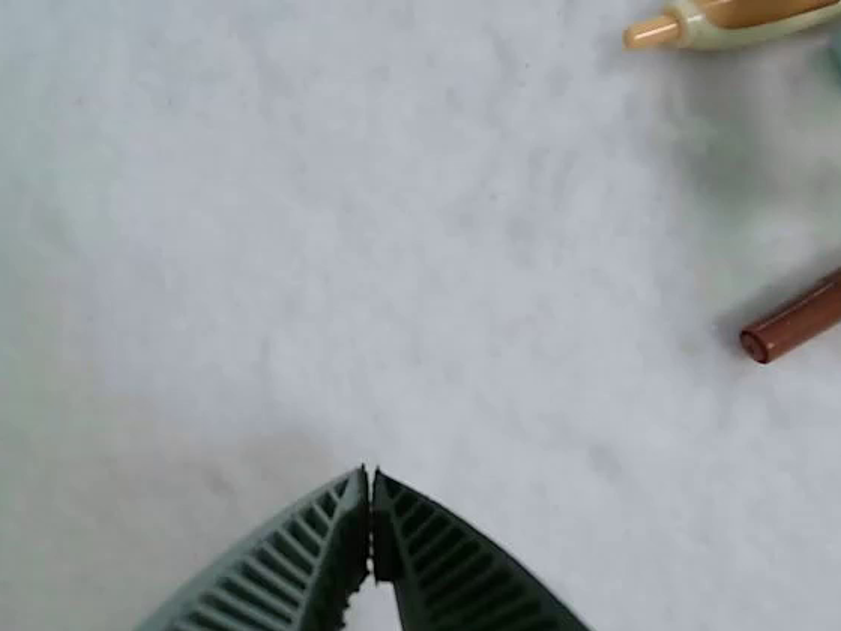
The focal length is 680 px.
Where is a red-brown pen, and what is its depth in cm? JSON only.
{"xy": [811, 308], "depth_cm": 19.1}
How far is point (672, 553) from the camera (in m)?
0.199
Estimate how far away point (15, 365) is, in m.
0.211
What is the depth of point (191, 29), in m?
0.217
